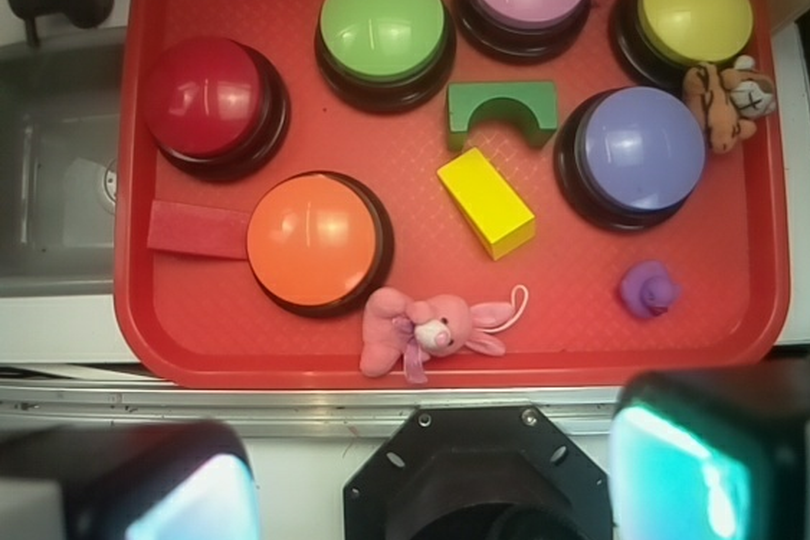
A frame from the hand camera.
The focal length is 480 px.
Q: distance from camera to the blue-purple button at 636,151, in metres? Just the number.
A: 0.262
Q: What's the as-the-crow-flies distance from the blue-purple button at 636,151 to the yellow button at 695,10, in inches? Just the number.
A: 3.9
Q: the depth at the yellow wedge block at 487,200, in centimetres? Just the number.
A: 27.6
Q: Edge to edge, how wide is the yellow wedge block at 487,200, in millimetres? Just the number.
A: 32
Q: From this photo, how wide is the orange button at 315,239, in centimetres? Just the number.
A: 7.9
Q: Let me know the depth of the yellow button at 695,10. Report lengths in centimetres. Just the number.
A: 26.8
